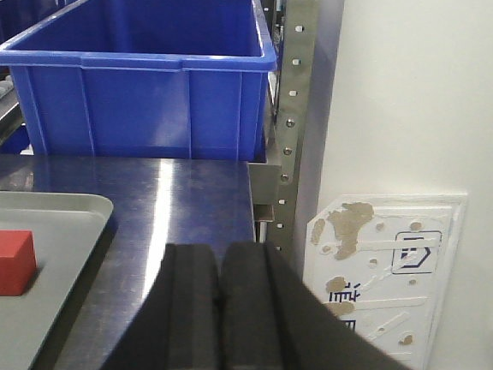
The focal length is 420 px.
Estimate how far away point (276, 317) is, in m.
0.083
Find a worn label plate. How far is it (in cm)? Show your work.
Position in the image: (382, 265)
Edges: (305, 250), (447, 284)
Size in the image = sqrt((447 - 305)^2 + (284 - 250)^2) = 146 px
Real size: about 30.3 cm
Depth = focal length * real size / size in the image = 420 * 30.3 / 146 = 87.2 cm
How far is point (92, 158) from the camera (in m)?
0.558
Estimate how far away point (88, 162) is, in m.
0.544
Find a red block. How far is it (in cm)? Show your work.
Position in the image: (2, 262)
Edges: (1, 229), (1, 295)
Size in the image = 295 - 229 = 66 px
Real size: about 4.7 cm
Depth = focal length * real size / size in the image = 420 * 4.7 / 66 = 29.9 cm
